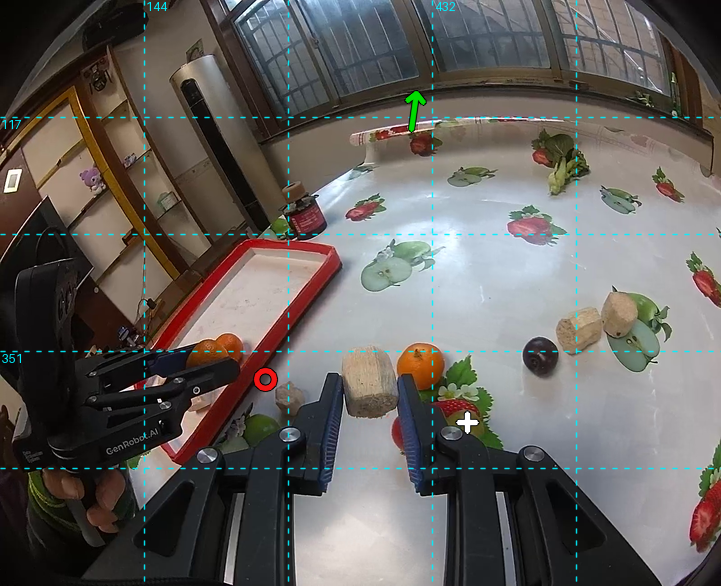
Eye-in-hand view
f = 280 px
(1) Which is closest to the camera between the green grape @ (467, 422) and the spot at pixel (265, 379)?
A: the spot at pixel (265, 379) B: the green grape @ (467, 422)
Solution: B
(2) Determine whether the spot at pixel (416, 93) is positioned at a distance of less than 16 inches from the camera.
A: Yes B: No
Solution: B
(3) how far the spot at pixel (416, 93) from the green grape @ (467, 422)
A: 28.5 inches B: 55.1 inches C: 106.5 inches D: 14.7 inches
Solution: B
